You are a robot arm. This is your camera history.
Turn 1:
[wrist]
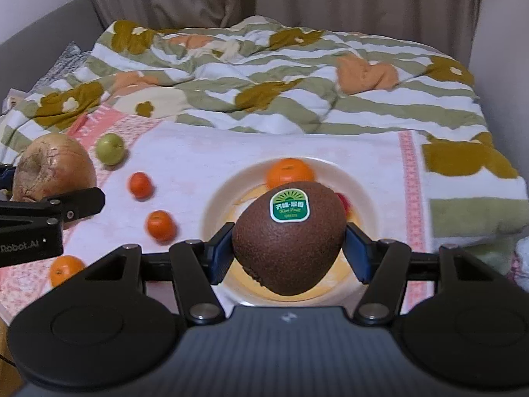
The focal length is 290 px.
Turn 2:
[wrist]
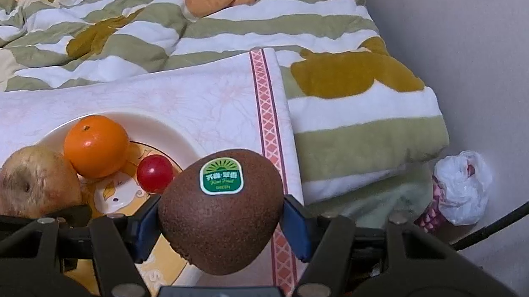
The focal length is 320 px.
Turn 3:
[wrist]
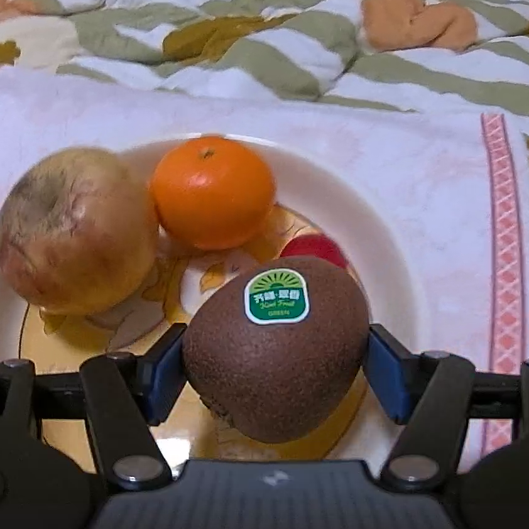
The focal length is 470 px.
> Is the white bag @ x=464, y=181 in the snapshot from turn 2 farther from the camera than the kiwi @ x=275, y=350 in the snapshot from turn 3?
Yes
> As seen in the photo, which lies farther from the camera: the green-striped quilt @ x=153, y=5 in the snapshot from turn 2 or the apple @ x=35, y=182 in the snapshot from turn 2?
The green-striped quilt
